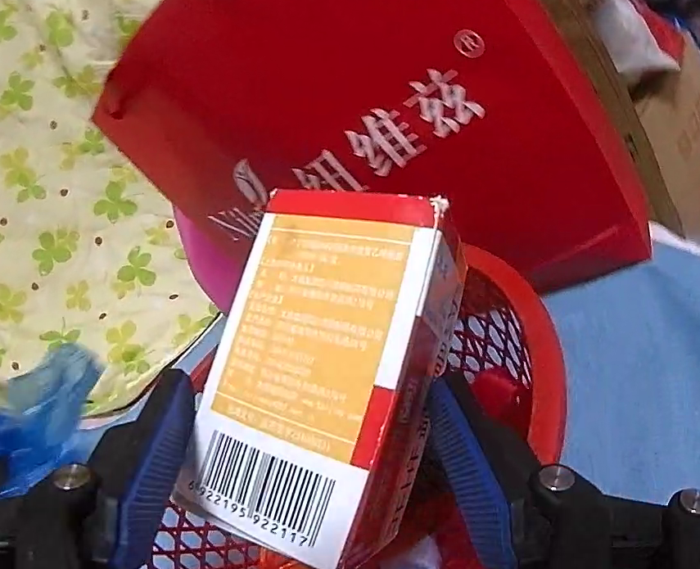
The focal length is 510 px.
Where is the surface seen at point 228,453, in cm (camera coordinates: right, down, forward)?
(-2.5, 3.7, 10.1)

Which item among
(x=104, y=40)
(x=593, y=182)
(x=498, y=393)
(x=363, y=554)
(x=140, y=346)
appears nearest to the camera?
(x=363, y=554)

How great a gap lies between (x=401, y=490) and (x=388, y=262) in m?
0.052

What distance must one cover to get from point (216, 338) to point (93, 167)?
56.4 cm

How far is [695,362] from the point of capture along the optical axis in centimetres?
24.7

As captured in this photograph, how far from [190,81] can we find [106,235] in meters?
0.917

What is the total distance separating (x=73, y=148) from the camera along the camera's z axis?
1023 mm

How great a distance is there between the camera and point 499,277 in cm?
20.5

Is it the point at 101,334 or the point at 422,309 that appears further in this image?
the point at 101,334

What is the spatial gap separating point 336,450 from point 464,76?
0.757ft

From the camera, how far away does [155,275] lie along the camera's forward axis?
1040 mm

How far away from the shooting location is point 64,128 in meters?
1.007

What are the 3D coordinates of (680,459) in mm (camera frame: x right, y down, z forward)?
(181, 98, 218)

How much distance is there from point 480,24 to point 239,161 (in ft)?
0.594

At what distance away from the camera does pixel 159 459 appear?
0.086 metres

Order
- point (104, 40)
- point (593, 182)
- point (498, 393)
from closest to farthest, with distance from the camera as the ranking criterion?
point (498, 393), point (593, 182), point (104, 40)

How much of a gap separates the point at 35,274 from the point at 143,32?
100.9 centimetres

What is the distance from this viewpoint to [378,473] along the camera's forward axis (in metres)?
0.093

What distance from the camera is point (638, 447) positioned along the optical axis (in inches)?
9.37

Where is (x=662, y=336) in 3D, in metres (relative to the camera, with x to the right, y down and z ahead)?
(0.197, 0.036, 0.271)

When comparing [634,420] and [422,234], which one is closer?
[422,234]

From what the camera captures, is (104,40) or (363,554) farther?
(104,40)

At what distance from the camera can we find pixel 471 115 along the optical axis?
0.896ft
